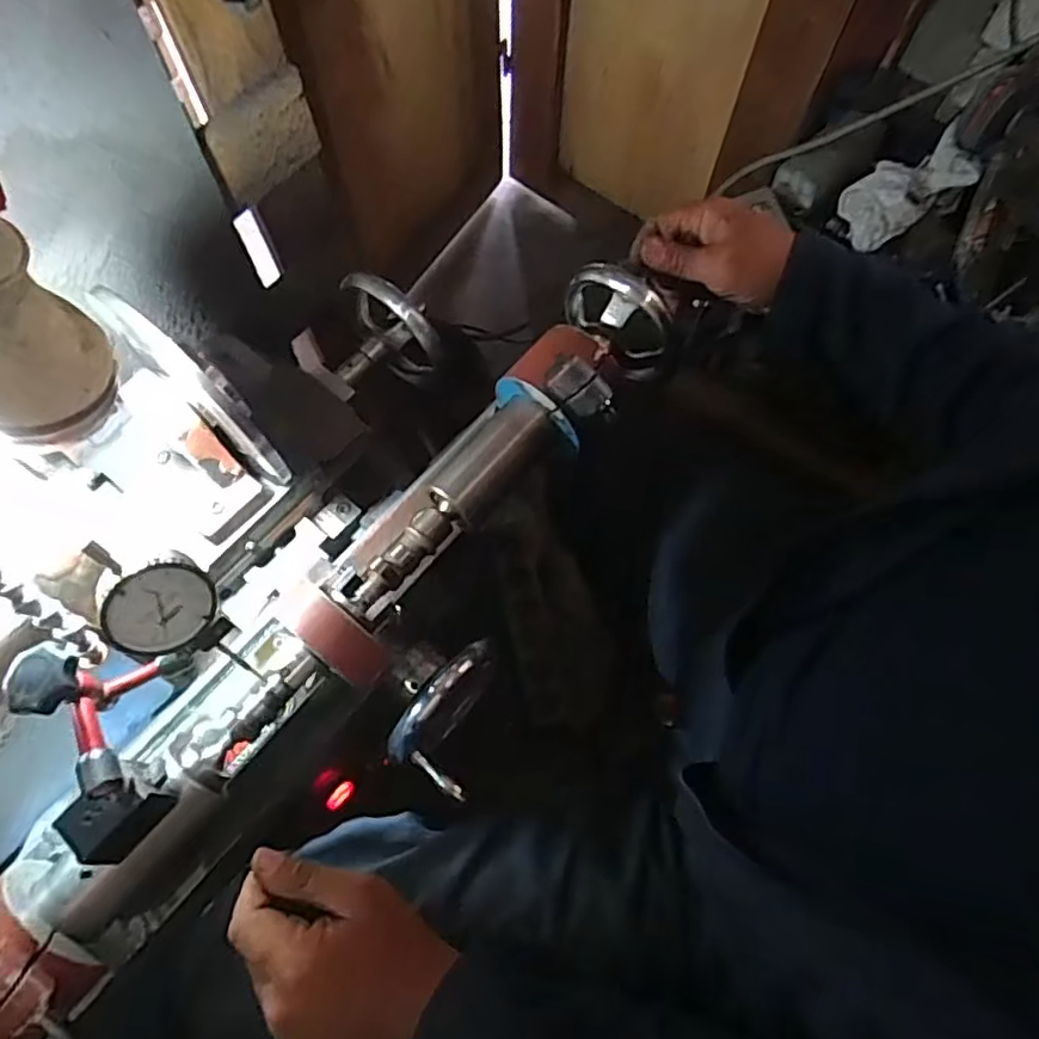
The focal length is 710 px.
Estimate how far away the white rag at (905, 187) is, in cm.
84.3
